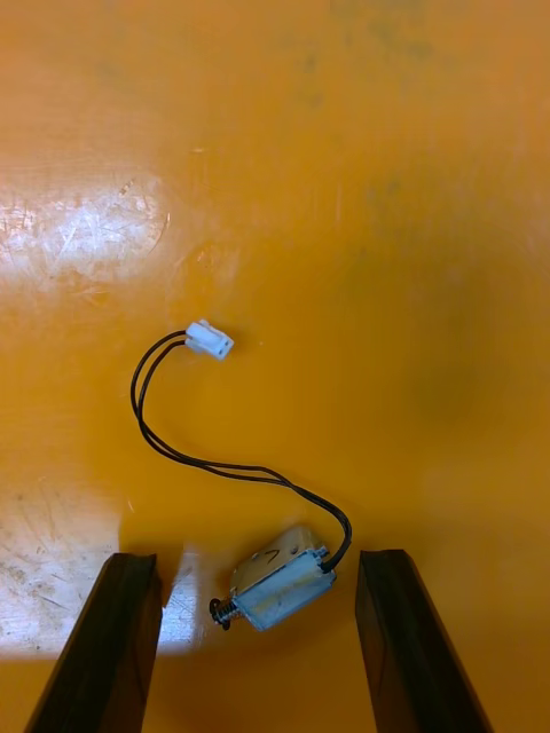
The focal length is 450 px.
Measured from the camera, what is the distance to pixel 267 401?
0.307 feet

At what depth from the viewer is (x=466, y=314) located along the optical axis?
91mm

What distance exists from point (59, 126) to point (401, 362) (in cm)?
8.0

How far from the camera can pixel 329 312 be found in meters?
0.090

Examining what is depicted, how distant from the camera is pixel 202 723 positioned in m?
0.111

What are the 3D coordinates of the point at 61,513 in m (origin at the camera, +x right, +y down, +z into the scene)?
(-0.044, 0.035, 0.098)

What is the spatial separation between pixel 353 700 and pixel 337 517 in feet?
0.169

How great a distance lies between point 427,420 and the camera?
95mm

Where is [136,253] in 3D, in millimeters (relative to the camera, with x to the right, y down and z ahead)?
(-24, -20, 87)

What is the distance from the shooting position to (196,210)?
8.5 centimetres

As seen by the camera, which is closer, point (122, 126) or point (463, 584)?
point (122, 126)

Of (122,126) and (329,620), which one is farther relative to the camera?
(329,620)

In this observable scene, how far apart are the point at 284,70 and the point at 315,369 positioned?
5.6 centimetres

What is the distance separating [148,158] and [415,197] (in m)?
0.051

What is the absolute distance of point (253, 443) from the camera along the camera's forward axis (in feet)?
0.313

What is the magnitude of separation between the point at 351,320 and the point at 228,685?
0.094m

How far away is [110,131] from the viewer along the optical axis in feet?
0.269

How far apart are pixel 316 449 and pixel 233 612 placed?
0.041 meters

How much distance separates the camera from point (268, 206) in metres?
0.086

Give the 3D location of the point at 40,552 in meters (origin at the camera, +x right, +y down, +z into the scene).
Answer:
(-0.050, 0.044, 0.100)
